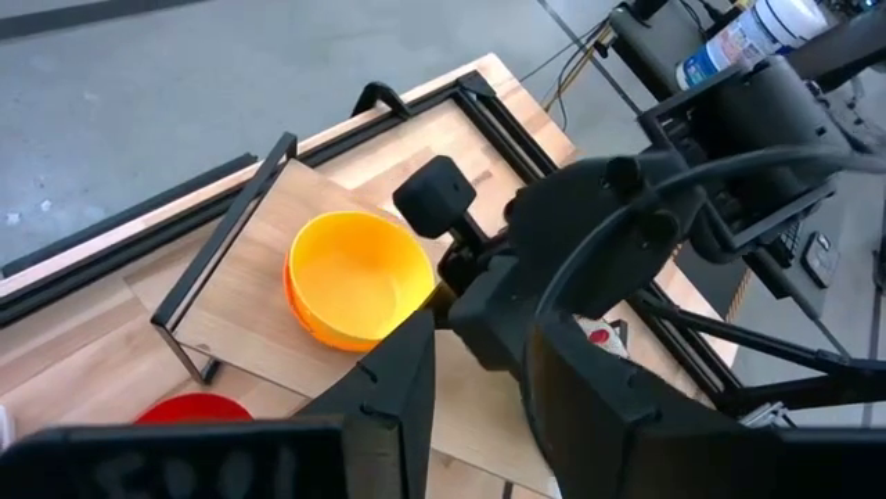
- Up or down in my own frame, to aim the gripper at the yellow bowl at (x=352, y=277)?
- Down.
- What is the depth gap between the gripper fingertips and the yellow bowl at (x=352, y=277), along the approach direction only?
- 0.277 metres.
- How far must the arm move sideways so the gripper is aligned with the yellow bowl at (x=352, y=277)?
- 0.096 metres to the left.
